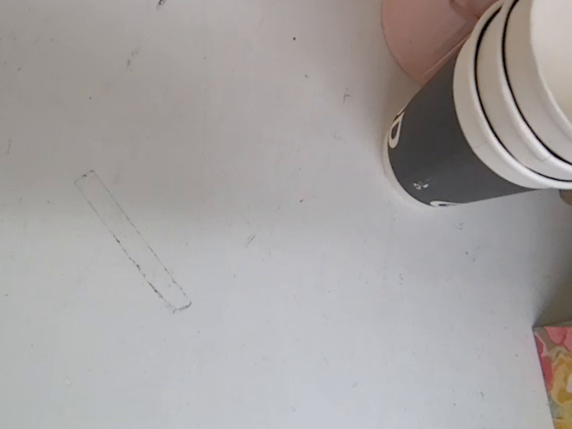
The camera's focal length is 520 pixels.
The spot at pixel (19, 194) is 0 mm above the table.
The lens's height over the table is 290 mm.
